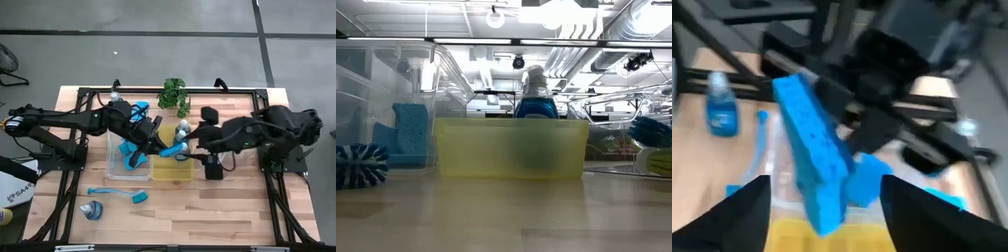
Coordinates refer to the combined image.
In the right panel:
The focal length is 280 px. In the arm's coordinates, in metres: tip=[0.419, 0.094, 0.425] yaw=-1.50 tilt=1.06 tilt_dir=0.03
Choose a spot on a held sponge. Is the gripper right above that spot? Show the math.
Held sponge: pixel (814, 161)
Where the gripper would land: (830, 188)
Error right in the image ~ -0.006 m
Error up in the image ~ 0.010 m
Image right, in the arm's axes = (cos(yaw), sin(yaw)) = (cos(-1.50), sin(-1.50)) = (0.071, -0.997)
Image up, in the arm's axes = (-sin(yaw), cos(yaw)) = (0.997, 0.071)
Move = error right * image right + error up * image up = -0.006 * (0.071, -0.997) + 0.010 * (0.997, 0.071) = (0.010, 0.007) m
New position = tip + move = (0.419, 0.094) + (0.010, 0.007) = (0.429, 0.101) m
Length of the move = sqrt(0.010**2 + 0.007**2) = 0.012 m
Lined up (within 0.02 m)? 0.012 < 0.02, so yes
